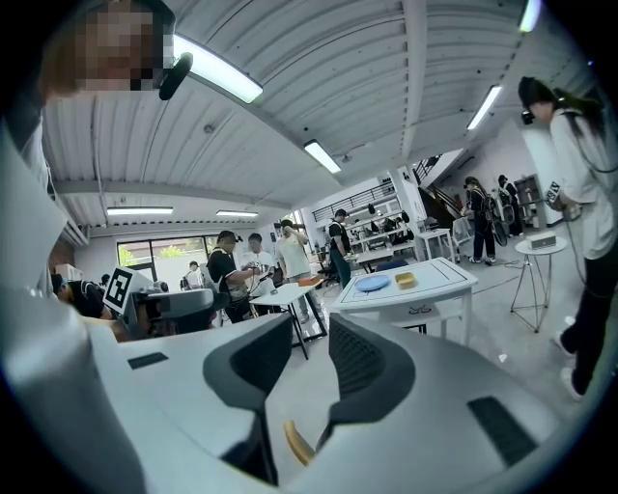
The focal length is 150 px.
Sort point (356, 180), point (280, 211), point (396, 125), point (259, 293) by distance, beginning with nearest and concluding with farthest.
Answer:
point (259, 293)
point (396, 125)
point (356, 180)
point (280, 211)

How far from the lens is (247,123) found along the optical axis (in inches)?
56.17

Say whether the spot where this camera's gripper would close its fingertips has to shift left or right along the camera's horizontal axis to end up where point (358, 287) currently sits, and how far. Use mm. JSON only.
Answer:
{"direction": "right", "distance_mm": 336}

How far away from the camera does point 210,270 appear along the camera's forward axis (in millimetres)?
1323

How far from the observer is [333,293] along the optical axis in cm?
327.0

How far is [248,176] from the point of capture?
2.591 meters

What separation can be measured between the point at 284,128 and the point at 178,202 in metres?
2.692

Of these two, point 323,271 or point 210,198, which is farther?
point 323,271

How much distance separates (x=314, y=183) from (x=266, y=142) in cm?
204.0

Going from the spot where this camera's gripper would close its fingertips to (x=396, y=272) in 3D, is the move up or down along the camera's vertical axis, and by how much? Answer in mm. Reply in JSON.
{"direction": "down", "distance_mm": 167}

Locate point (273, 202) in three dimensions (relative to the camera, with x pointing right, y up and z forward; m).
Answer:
(-1.080, 1.247, 4.181)

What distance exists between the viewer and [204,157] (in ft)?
5.552

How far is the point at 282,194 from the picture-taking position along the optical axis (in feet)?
12.688

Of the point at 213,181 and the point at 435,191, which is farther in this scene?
the point at 435,191

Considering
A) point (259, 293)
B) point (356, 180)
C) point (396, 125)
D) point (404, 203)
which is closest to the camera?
point (259, 293)

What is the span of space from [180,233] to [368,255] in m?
5.062

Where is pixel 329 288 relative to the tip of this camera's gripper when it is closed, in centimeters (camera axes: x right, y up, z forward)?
(52.8, -114.0, 363.4)

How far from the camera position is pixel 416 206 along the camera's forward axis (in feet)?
14.367

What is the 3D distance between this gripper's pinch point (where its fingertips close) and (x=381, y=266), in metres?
1.411

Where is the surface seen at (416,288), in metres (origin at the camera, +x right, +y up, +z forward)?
(0.578, -0.239, 0.671)

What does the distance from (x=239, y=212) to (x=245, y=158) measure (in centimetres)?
156.9

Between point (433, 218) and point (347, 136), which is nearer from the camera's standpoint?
point (347, 136)

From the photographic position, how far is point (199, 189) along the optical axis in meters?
2.336

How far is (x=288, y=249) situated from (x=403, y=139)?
10.712 ft

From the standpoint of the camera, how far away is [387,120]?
72.55 inches

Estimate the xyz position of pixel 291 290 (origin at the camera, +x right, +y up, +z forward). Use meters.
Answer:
(-0.217, -0.540, 1.620)

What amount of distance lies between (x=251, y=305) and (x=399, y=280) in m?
1.503
